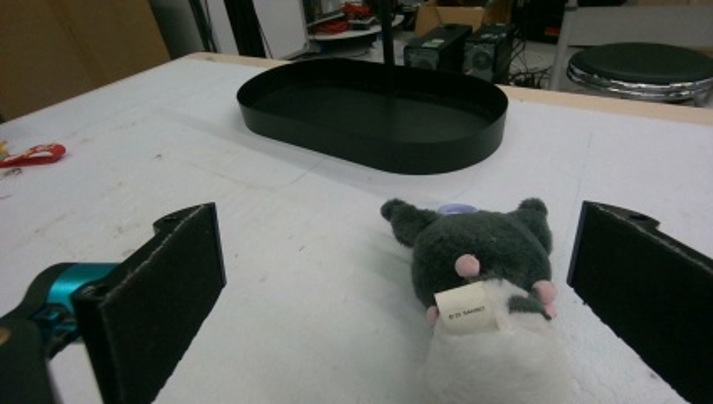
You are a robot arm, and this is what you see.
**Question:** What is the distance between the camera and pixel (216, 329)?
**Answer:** 0.199 meters from the camera.

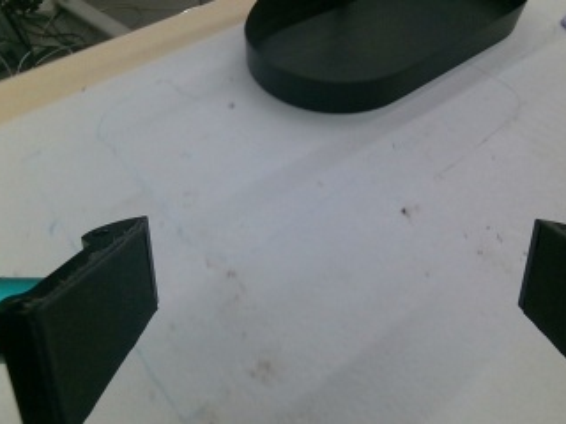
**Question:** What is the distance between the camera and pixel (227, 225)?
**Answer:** 0.234 meters from the camera.

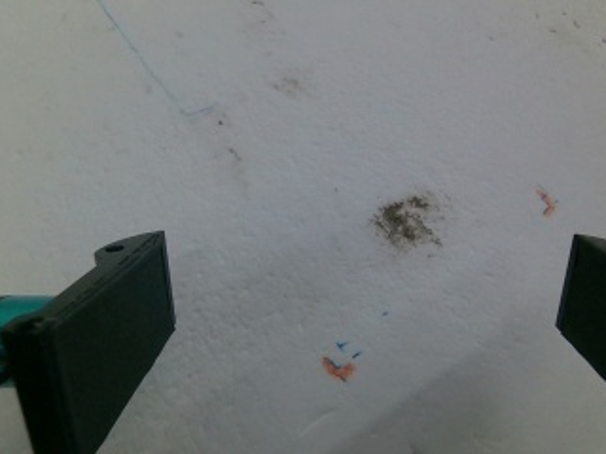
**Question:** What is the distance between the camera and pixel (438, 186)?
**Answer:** 0.144 meters from the camera.

